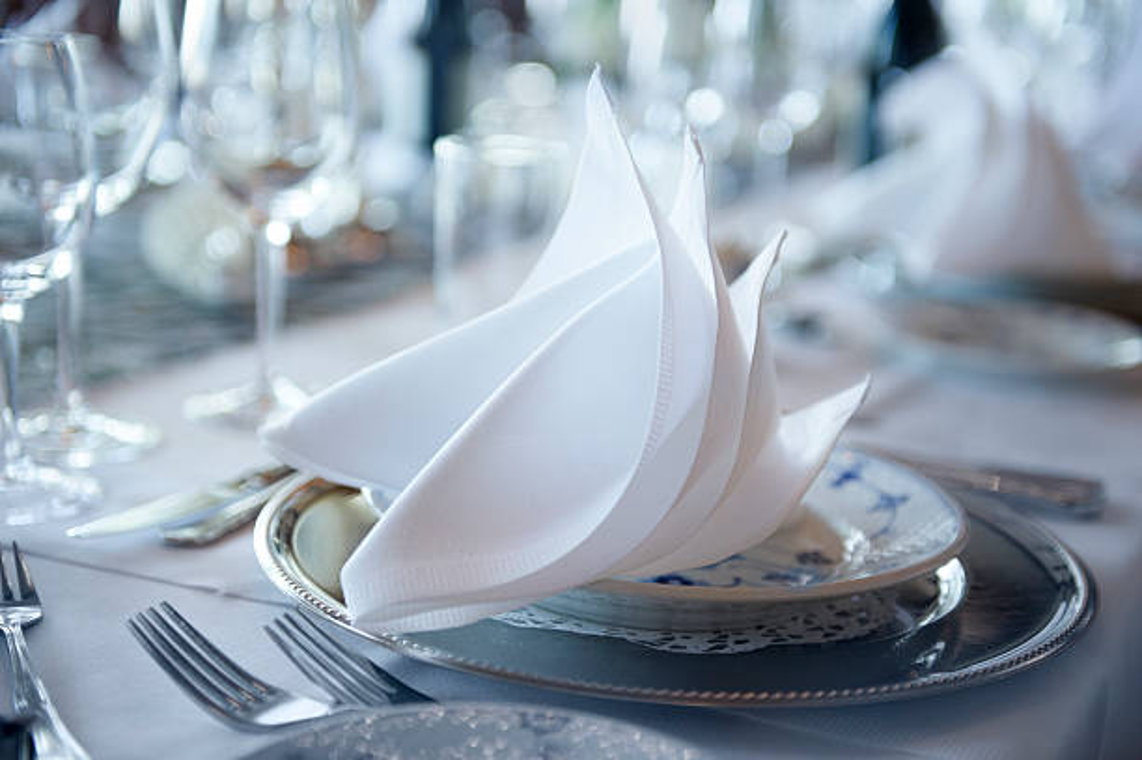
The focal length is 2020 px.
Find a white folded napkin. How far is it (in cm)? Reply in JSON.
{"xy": [571, 417], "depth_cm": 72.8}
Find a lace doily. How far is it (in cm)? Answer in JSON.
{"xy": [739, 637], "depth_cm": 72.9}
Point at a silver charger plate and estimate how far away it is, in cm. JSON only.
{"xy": [836, 673], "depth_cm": 70.5}
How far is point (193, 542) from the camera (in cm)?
83.0
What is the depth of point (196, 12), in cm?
97.9
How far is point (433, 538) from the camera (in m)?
0.69
